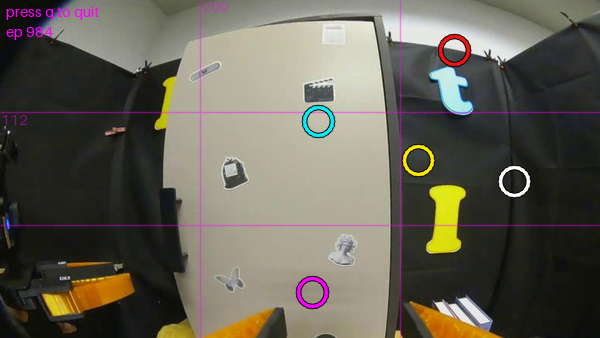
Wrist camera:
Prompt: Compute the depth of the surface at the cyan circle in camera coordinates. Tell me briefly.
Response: About 32.8 cm.

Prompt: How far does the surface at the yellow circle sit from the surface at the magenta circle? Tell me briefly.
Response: Roughly 68.7 cm in a straight line.

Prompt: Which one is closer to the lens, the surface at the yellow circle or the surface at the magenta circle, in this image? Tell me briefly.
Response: The closer one is the surface at the magenta circle.

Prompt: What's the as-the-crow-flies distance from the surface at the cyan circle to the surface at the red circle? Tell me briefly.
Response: About 102.2 cm, straight-line.

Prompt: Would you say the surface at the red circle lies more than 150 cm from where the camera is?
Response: no

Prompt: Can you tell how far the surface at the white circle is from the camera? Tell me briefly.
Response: The camera is 70.7 cm from the surface at the white circle.

